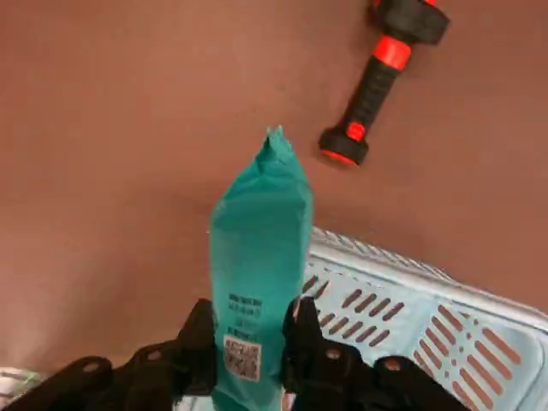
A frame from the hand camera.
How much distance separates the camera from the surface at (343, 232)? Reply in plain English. The range from the camera to the surface at (343, 232) is 44.0 centimeters.
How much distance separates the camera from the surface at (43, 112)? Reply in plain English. The range from the camera to the surface at (43, 112) is 39.0 centimeters.
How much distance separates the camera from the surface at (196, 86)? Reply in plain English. The range from the camera to the surface at (196, 86) is 38.7 centimeters.
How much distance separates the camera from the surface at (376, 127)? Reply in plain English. The range from the camera to the surface at (376, 127) is 40.5 centimeters.
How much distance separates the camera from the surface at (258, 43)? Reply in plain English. The range from the camera to the surface at (258, 43) is 37.7 centimeters.
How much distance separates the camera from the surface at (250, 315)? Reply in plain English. The range from the camera to the surface at (250, 315) is 10.4 centimeters.
